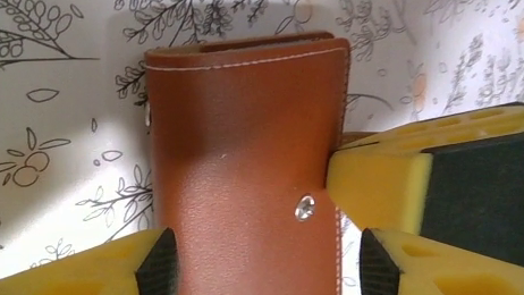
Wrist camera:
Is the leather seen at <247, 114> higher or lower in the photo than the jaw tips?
higher
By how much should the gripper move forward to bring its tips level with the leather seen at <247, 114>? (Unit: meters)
about 0.033 m
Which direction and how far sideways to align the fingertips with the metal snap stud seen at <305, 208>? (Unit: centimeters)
1.3 cm right
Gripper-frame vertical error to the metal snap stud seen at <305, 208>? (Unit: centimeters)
2.5 cm down
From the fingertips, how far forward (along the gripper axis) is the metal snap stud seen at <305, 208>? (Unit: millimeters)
about 41 mm
